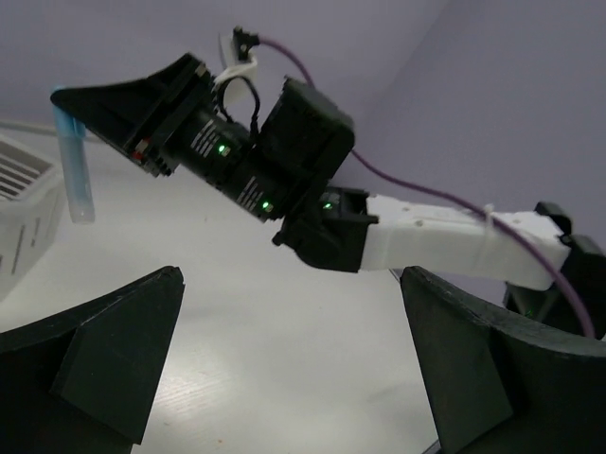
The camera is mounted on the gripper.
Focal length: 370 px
> Euclidean distance, fingertips → the blue marker seen at (70, 130)?
A) 26.5 cm
B) 14.1 cm
C) 49.7 cm
D) 93.2 cm
A) 26.5 cm
